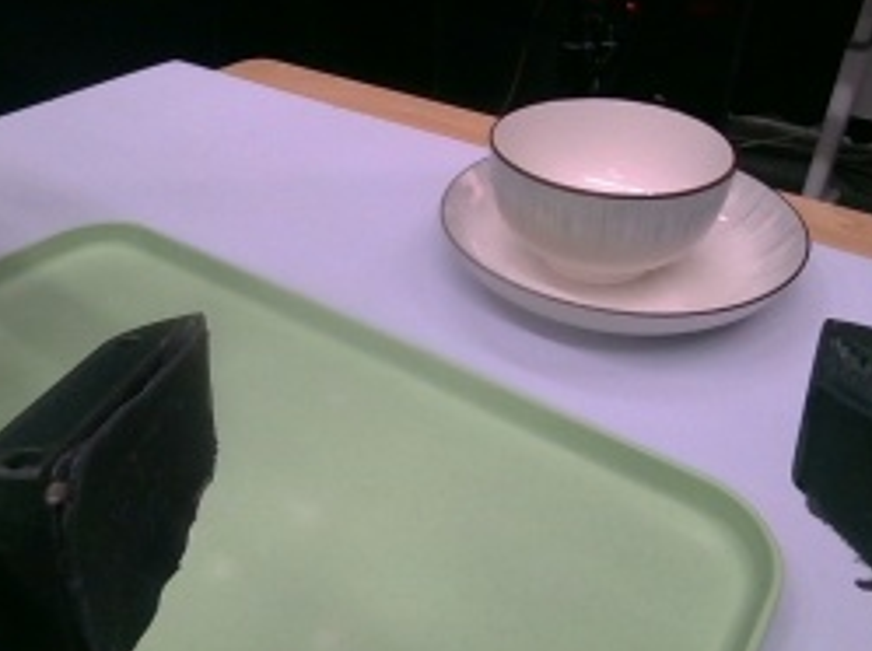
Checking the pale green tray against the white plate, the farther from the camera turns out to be the white plate.
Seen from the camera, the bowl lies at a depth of 398 mm.
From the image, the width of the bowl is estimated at 102 mm.
